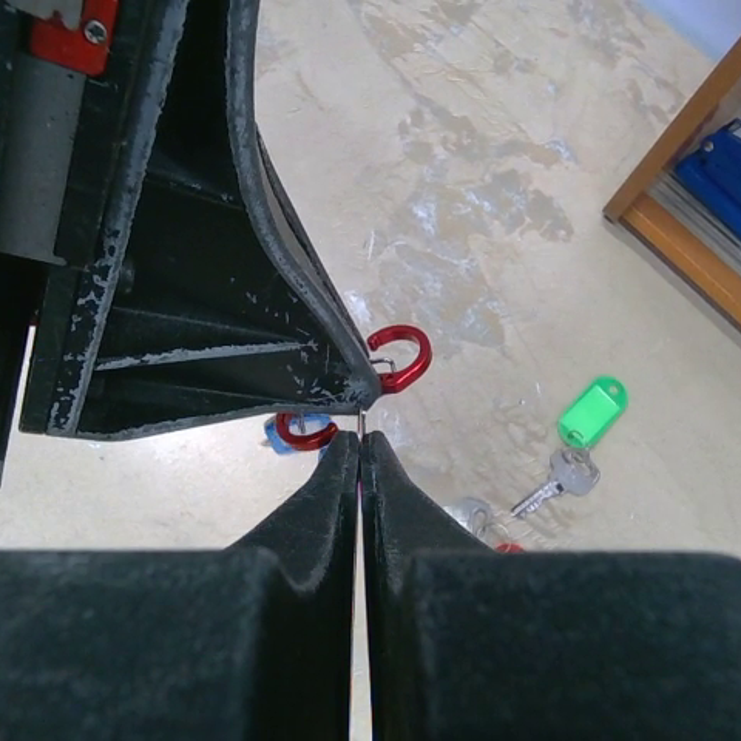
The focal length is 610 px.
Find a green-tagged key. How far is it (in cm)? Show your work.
Position in the image: (602, 402)
Edges: (578, 399), (609, 427)
Apparent size = √((609 − 578)² + (427 − 399)²) = 42 px
Physical size ≈ 2.2 cm
Depth = focal length × physical size ÷ apparent size = 610 × 2.2 ÷ 42 = 32.0 cm
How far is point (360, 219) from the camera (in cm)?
35.4
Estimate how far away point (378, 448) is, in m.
0.126
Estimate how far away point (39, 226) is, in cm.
8.1
